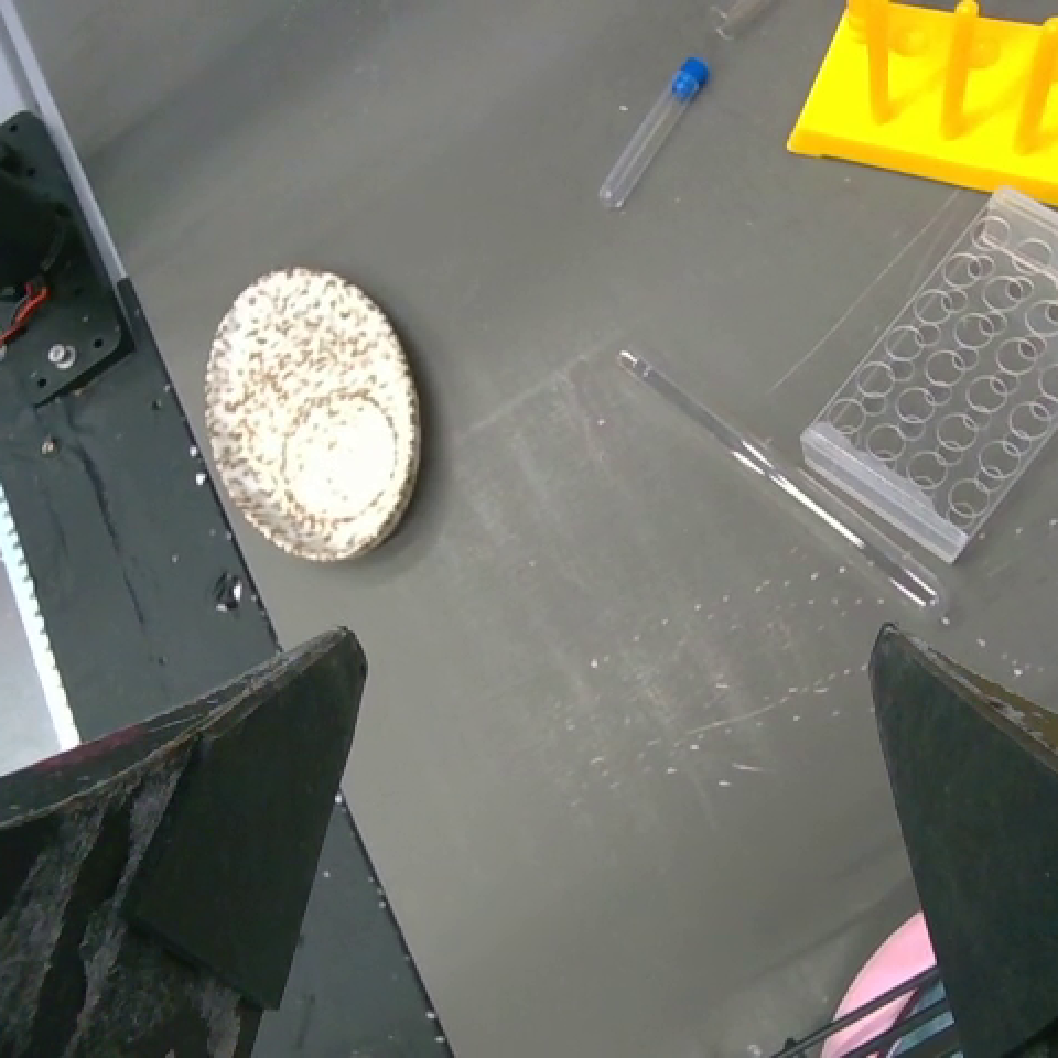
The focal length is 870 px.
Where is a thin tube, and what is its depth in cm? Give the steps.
Pixel: (918, 585)
Edge pixels: (632, 350), (944, 606)
Span in the image = √((944 − 632)² + (606 − 350)²) = 404 px
Actual span ≈ 18.1 cm
Distance from the camera = focal length × actual span / span in the image = 870 × 18.1 / 404 = 39.0 cm
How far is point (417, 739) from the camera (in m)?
0.395
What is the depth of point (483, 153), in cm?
45.5
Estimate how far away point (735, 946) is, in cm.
34.3
